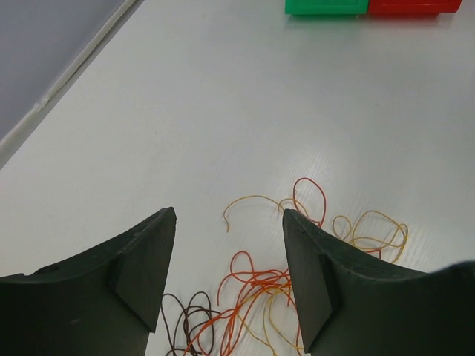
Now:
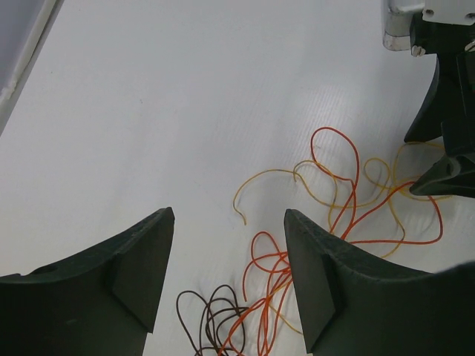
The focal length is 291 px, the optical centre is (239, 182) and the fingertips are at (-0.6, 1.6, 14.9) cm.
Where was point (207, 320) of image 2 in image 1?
[182, 323]
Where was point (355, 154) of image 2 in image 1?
[324, 202]
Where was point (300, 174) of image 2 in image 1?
[283, 207]
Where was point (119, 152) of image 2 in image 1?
[130, 169]
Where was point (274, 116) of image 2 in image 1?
[264, 161]
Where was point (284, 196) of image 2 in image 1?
[267, 222]
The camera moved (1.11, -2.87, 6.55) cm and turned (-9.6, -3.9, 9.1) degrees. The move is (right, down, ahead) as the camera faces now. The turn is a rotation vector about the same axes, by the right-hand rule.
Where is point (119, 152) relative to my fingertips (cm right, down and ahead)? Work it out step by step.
In image 1: (130, 169)
Lens distortion: small
With the camera's turn undone = (130, 169) rotated by (9.6, 3.9, -9.1) degrees = (146, 136)
Shift in x = 146 − 119 = 27 px
Pixels from centre = 146 − 239 = -93 px
Depth = (focal length × move right − pixels from centre × move ahead) / shift = (291 × 1.11 − (-93) × 6.55) / 27 = (323.01 − (-609.15)) / 27 = 932.16 / 27 = 34.5 cm
Right of the camera = (x − centre x) × depth / focal length = (119 − 239) × 34.5 / 291 = -14.2 cm
Down from the camera = (y − centre y) × depth / focal length = (152 − 182) × 34.5 / 291 = -3.6 cm
Offset = (right, down, depth) − fingertips = (-14.2, -3.6, 34.5) − (-0.6, 1.6, 14.9) = (-13.6, -5.2, 19.6) cm
If I closed now, would that point be between the fingertips? no
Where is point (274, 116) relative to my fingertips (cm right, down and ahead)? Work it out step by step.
In image 1: (264, 161)
Lens distortion: small
With the camera's turn undone = (264, 161) rotated by (9.6, 3.9, -9.1) degrees = (277, 105)
Shift in y = 105 − 116 = -11 px
Pixels from centre = 105 − 182 = -77 px
Depth = (focal length × move down − pixels from centre × move ahead) / shift = (291 × (-2.87) − (-77) × 6.55) / (-11) = (-835.17 − (-504.35)) / (-11) = -330.82 / (-11) = 30.1 cm
Right of the camera = (x − centre x) × depth / focal length = (274 − 239) × 30.1 / 291 = 3.6 cm
Down from the camera = (y − centre y) × depth / focal length = (116 − 182) × 30.1 / 291 = -6.8 cm
Offset = (right, down, depth) − fingertips = (3.6, -6.8, 30.1) − (-0.6, 1.6, 14.9) = (4.2, -8.4, 15.2) cm
If I closed now, would that point be between the fingertips? no
